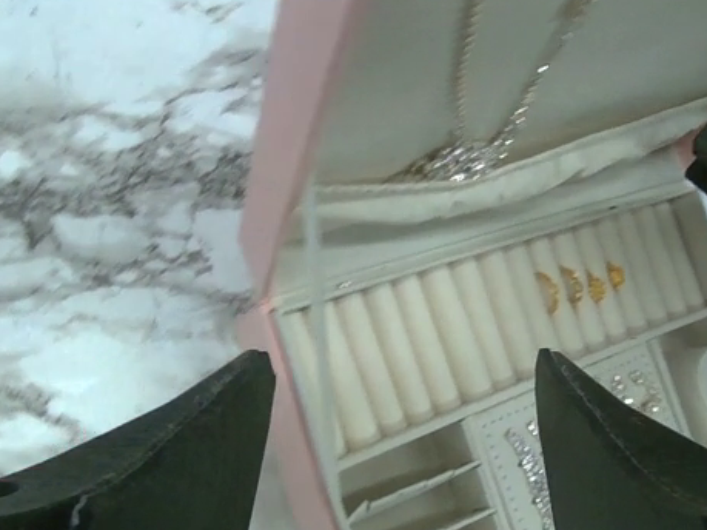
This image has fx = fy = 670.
Should a rope on the lid at pixel (502, 26) be pulled rightwards to centre it in the frame?
No
If I push the lid at pixel (502, 26) from its right side, will it move away from the centre or toward the centre of the photo?
Toward the centre
